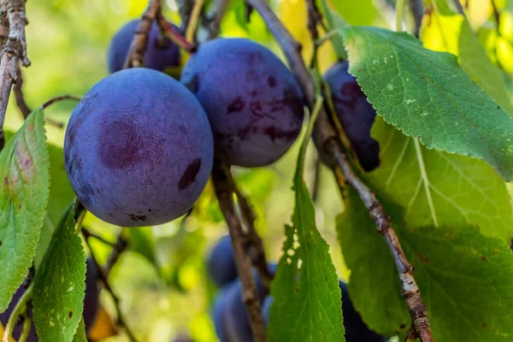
- camera range to the plum at (138,148): 8.7 inches.
- object width the plum at (138,148): 1.5 inches.
